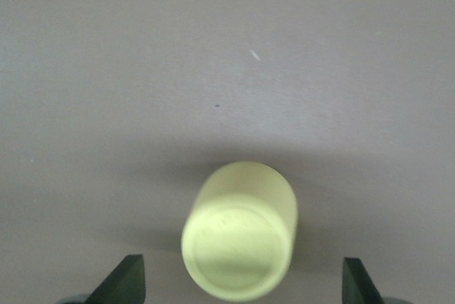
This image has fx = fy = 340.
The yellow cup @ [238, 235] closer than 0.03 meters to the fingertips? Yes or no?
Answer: Yes
